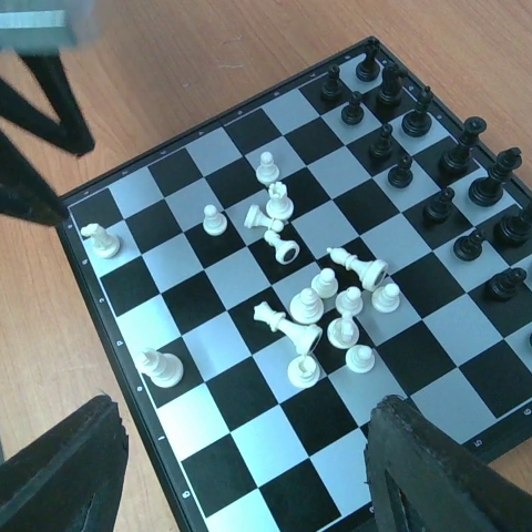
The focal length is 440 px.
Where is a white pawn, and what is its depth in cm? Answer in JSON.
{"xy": [307, 305], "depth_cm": 25.2}
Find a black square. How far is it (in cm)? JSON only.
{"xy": [497, 374], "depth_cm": 23.6}
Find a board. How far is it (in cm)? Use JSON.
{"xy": [255, 453], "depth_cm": 23.5}
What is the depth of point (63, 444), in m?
0.068
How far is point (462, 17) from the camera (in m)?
0.356
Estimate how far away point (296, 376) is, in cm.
24.4
